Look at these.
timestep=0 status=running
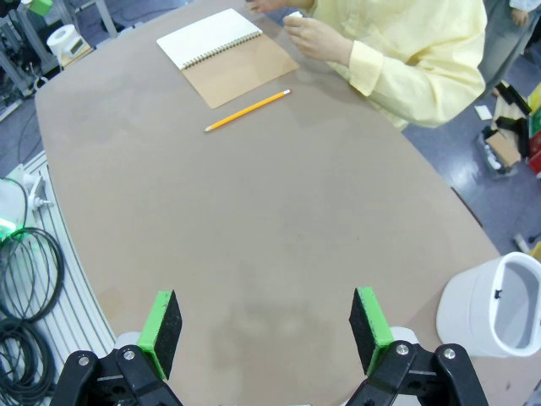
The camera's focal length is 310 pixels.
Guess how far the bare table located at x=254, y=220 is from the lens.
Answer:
0.462 metres
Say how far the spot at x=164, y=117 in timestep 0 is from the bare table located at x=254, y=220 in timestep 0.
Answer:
0.264 metres
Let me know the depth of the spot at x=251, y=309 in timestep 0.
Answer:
0.415 metres
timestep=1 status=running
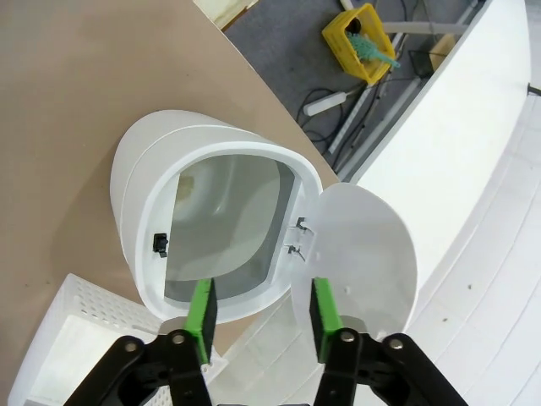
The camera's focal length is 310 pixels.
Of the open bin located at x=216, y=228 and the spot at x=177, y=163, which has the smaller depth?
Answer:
the spot at x=177, y=163
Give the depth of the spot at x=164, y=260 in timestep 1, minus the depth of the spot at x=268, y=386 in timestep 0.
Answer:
-0.200 metres
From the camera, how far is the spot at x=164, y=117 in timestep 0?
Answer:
0.530 metres
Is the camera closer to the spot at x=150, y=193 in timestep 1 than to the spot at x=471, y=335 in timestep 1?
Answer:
yes
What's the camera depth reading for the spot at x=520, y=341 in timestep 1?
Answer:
0.832 metres
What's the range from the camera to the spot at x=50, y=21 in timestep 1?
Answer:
0.165 metres
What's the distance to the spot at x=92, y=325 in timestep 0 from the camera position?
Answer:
0.513 metres
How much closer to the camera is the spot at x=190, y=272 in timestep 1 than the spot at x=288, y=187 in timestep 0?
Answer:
0.223 metres
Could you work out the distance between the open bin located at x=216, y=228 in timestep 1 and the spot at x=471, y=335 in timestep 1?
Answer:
1.179 metres
